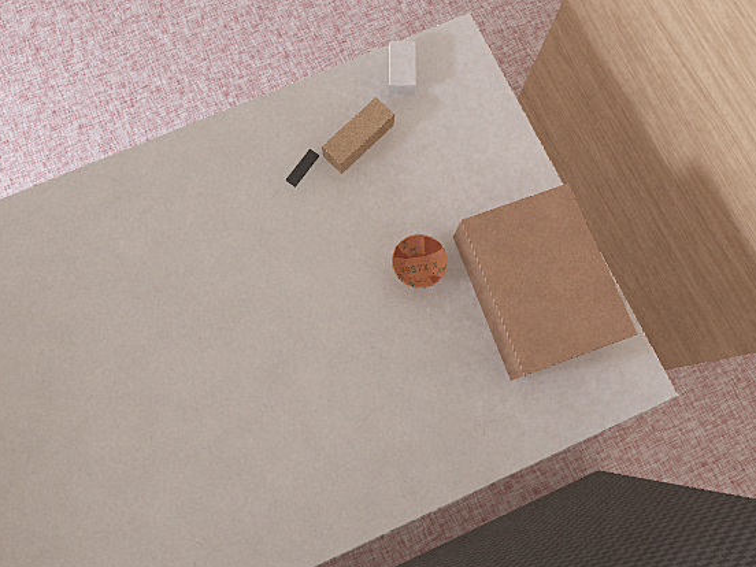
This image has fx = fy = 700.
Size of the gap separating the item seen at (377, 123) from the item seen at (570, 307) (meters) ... 0.21
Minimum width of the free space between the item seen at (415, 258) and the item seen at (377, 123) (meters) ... 0.16
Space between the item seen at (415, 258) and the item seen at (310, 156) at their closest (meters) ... 0.20
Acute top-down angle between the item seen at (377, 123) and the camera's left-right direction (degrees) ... 45
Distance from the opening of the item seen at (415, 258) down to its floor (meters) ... 0.03
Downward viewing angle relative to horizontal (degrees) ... 78
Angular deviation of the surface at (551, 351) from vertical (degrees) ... 90
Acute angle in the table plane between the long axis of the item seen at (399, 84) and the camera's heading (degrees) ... 4
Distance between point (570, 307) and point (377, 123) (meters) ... 0.42
